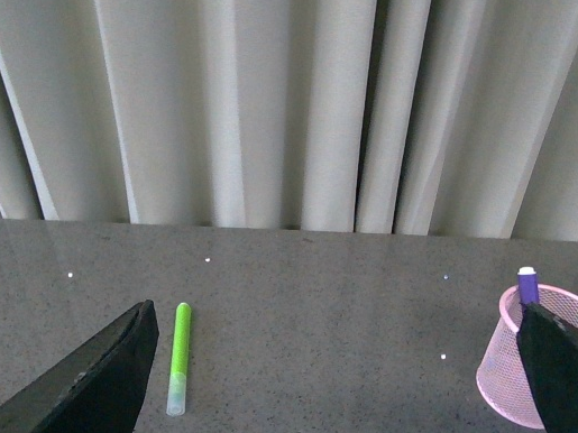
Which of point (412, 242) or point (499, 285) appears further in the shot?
point (412, 242)

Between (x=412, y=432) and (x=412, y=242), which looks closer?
(x=412, y=432)

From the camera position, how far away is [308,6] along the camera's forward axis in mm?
535

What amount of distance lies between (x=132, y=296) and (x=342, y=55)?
37.5 cm

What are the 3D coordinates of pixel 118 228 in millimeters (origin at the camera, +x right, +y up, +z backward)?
(-248, -17, -652)

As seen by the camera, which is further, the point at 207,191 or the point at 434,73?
the point at 207,191

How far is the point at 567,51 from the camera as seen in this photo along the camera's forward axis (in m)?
0.521

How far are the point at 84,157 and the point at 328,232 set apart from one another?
0.363 m

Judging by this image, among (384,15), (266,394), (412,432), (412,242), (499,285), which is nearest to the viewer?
(412,432)

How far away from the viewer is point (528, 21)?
0.531 meters

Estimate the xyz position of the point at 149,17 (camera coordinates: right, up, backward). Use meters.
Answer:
(-0.162, 0.232, -0.525)

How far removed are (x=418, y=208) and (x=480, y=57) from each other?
0.210 metres

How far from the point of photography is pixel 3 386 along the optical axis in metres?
0.406

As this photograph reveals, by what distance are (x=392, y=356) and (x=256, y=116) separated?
0.332 m

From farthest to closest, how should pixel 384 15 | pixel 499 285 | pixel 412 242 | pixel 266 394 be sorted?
1. pixel 412 242
2. pixel 499 285
3. pixel 384 15
4. pixel 266 394

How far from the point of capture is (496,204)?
64.8cm

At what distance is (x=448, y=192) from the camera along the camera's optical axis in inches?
26.36

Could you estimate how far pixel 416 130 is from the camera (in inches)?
23.22

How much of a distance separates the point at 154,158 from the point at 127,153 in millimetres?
37

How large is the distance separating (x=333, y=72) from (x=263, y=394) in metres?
0.373

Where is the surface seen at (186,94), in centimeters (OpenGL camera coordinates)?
(-13.5, 16.0, -59.5)

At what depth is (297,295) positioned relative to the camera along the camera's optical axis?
21.01 inches

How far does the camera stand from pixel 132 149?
1.941 ft
